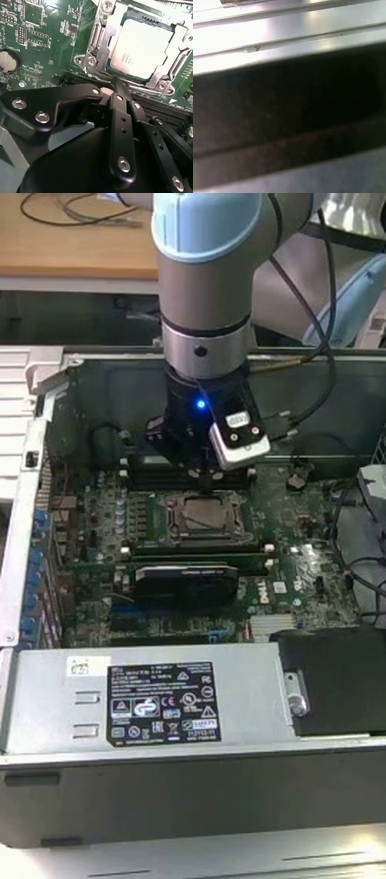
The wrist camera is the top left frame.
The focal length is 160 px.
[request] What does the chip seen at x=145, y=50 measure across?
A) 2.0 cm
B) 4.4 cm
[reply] B)
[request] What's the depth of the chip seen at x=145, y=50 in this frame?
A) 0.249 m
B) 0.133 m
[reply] B)
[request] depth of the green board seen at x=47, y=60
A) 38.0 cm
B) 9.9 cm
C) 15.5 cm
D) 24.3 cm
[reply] C)
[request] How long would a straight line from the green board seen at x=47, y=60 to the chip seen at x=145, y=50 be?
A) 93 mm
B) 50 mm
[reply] A)
